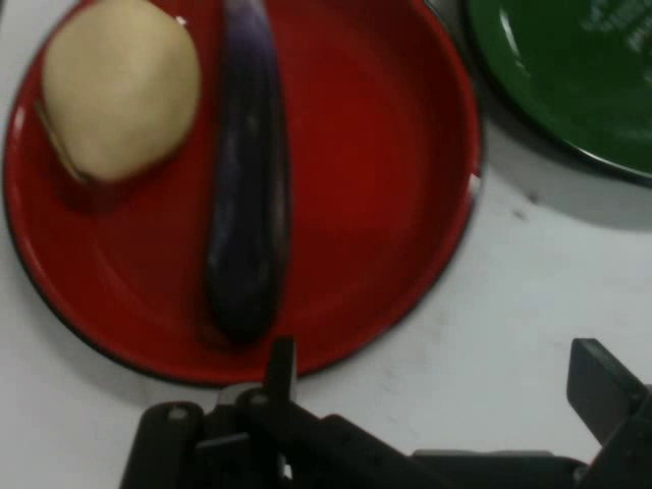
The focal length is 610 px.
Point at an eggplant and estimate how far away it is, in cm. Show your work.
Pixel: (247, 173)
Edges: (216, 169), (290, 174)
Size in pixels = √((290 - 216)² + (174 - 169)²) = 74 px
Real size ≈ 3.7 cm
Depth = focal length · real size / size in pixels = 610 · 3.7 / 74 = 30.5 cm
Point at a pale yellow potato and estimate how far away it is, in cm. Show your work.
Pixel: (120, 86)
Edges: (42, 92), (201, 92)
Size in pixels = 201 - 42 = 159 px
Real size ≈ 7.7 cm
Depth = focal length · real size / size in pixels = 610 · 7.7 / 159 = 29.5 cm
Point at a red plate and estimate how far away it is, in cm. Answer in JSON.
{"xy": [392, 153], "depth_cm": 33.0}
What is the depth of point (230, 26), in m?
0.329
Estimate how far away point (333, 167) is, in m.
0.332
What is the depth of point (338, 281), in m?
0.317
